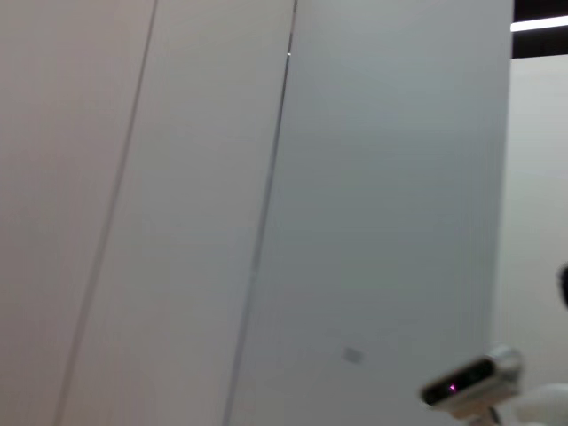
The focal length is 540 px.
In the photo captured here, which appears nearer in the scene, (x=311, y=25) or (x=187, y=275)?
(x=187, y=275)

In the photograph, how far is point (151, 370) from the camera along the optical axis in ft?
2.256

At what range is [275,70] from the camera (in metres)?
1.003

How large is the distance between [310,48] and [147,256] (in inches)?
22.40

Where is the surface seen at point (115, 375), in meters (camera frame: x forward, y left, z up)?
(0.622, 0.185, -0.184)

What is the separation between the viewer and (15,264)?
490 millimetres

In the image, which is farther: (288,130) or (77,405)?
(288,130)

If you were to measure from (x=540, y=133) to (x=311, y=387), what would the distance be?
1957 millimetres

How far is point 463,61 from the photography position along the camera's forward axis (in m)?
0.937

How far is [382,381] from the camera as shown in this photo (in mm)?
849

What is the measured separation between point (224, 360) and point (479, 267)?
16.93 inches

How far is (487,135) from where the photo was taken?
2.929ft

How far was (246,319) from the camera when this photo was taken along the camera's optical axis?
0.937 metres

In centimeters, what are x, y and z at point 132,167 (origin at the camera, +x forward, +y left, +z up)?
(62.8, 16.8, 5.6)

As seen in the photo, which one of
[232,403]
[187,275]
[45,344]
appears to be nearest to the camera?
[45,344]

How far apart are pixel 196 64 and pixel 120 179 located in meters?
0.227

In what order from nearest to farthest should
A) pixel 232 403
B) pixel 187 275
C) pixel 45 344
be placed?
pixel 45 344, pixel 187 275, pixel 232 403

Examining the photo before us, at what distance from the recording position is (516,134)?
2.413m

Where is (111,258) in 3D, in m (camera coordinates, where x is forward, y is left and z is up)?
(0.603, 0.185, -0.048)

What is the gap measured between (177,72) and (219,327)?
396mm

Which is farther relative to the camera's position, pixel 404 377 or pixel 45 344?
pixel 404 377

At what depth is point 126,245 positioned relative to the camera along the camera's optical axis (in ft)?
2.055

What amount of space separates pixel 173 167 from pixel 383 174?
0.388 m
